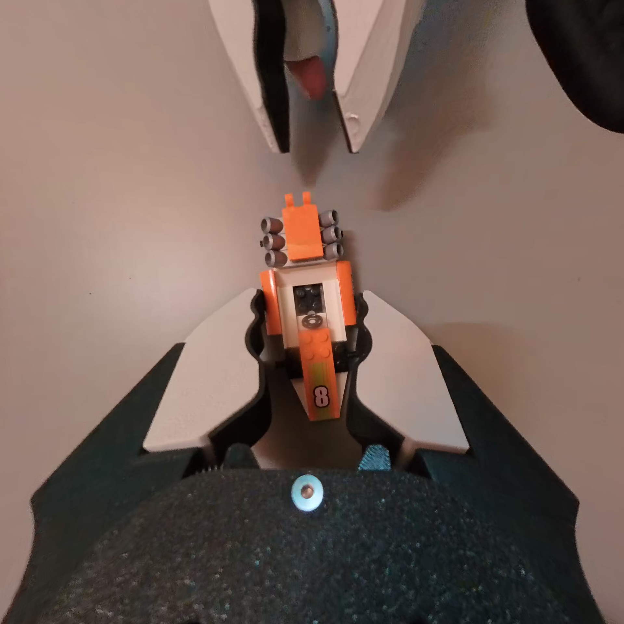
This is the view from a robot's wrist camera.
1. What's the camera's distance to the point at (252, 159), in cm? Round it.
15 cm
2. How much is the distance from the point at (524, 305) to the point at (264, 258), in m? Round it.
0.15 m
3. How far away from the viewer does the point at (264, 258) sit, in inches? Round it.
6 in
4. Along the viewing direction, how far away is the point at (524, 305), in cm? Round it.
15 cm
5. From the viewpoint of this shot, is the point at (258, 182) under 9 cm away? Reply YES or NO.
NO
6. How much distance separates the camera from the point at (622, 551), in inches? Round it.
6 in
